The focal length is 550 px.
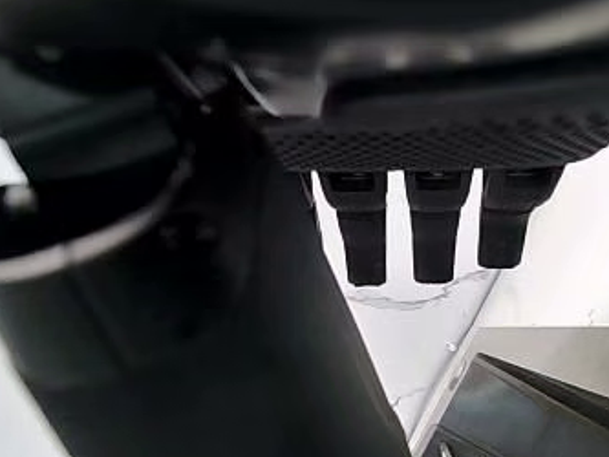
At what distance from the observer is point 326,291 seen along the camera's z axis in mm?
63

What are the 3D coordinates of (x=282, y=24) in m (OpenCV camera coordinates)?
(-0.002, -0.017, 0.050)

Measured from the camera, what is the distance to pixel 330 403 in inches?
2.34

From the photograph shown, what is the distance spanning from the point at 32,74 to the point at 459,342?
1.774ft

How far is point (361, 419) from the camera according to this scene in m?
0.06

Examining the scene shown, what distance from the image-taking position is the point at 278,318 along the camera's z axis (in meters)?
0.06

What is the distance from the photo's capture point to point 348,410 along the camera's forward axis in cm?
6.2

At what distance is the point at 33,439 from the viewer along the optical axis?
581mm

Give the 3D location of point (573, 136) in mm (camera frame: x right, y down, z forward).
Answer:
(32, -11, 64)

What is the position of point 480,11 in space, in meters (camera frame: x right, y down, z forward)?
(0.015, -0.018, 0.047)

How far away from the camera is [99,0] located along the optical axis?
0.05m

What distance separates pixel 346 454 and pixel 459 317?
0.52 m

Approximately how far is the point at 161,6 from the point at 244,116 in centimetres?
1.2

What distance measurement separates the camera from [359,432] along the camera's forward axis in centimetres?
6.2

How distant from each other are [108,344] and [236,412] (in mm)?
13

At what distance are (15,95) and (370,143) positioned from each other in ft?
0.12

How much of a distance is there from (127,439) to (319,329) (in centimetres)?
2.2

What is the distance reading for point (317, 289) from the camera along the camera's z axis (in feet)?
0.20
